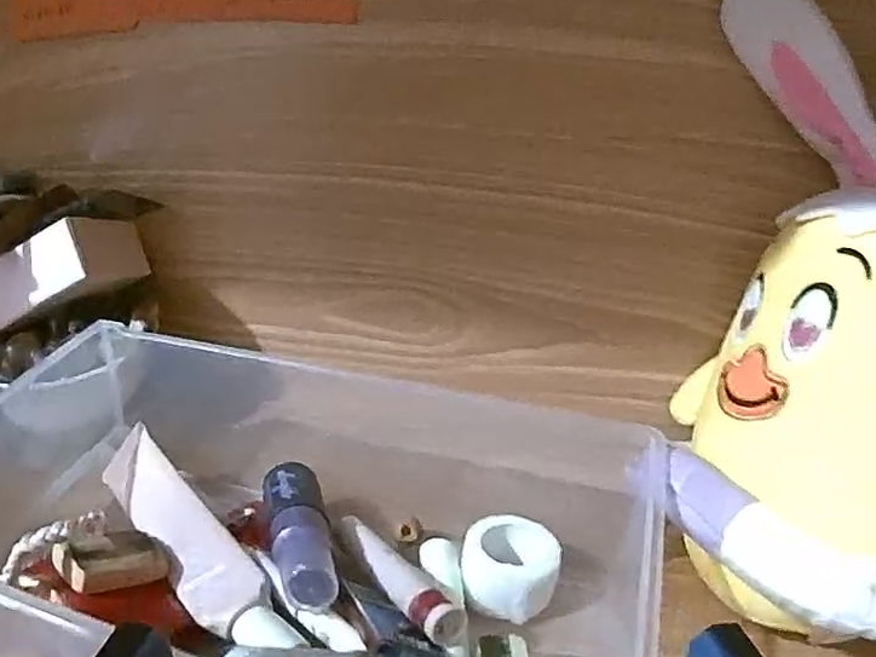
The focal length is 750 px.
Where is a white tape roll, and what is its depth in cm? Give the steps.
Pixel: (508, 563)
Edges: (461, 556), (557, 580)
Span in pixels = sqrt((557 - 461)^2 + (580 - 556)^2) = 99 px
True span: about 3.8 cm
Distance from the camera = focal length * true span / span in pixels = 750 * 3.8 / 99 = 28.8 cm
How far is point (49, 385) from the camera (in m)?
0.295
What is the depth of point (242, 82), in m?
0.340
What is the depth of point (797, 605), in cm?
21.4
